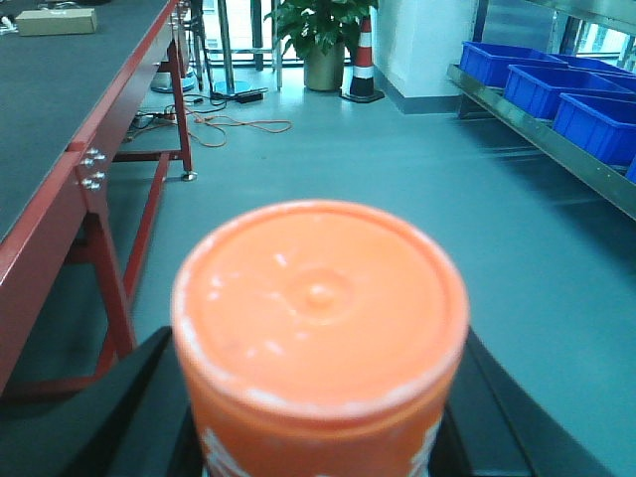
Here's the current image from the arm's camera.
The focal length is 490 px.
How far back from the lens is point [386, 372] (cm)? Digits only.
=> 7.2
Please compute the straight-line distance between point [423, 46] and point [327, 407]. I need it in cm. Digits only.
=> 320.4
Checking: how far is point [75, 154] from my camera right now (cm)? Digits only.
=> 84.0
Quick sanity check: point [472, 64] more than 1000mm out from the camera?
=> yes
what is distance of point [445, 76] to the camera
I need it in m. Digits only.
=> 3.106
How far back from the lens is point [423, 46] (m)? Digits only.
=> 3.006
